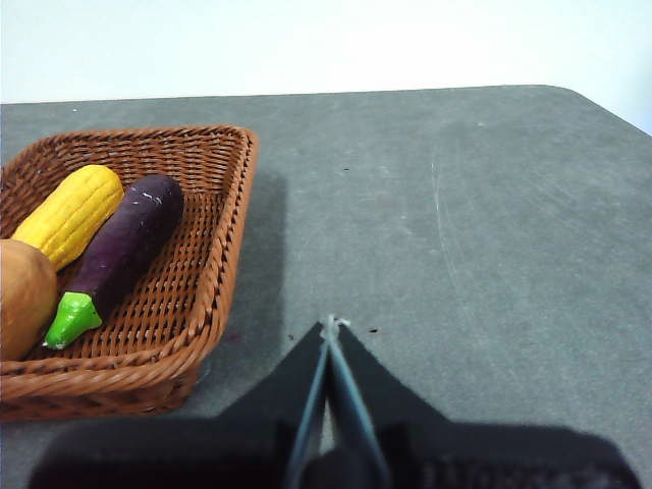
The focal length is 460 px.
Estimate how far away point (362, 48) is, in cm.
68.1
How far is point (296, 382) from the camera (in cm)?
9.1
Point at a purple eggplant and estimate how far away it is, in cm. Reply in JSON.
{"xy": [123, 250], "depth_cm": 29.7}
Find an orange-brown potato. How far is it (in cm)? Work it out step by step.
Location: (18, 295)
Edges: (29, 246), (29, 350)
Apparent size = 350 - 246 = 104 px
True size ~ 5.8 cm
Depth = focal length * true size / apparent size = 460 * 5.8 / 104 = 25.7 cm
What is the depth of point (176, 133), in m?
0.405
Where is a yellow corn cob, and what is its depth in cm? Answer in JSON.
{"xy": [71, 214], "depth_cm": 32.3}
